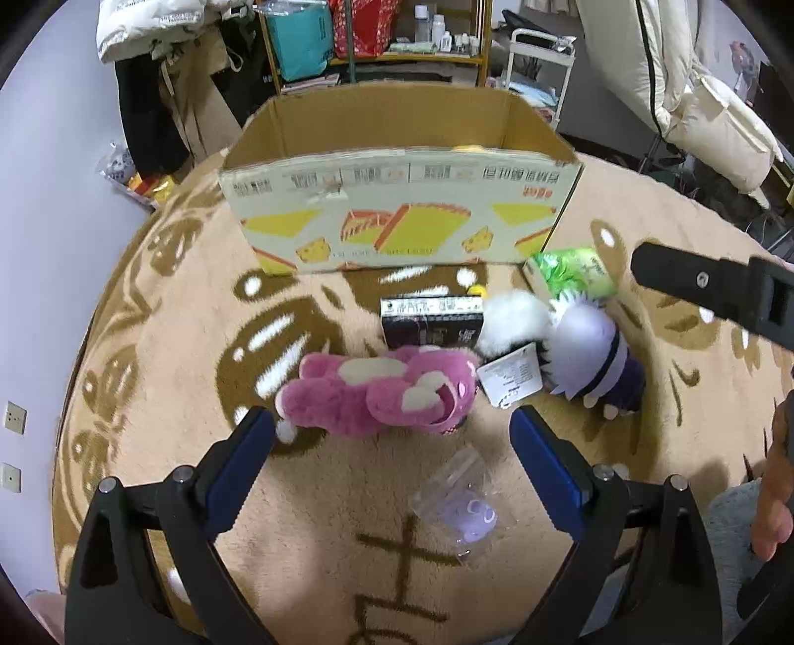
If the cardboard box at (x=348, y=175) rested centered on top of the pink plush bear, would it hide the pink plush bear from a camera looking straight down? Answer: yes
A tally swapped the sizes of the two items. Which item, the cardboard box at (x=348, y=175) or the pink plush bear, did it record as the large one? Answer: the pink plush bear
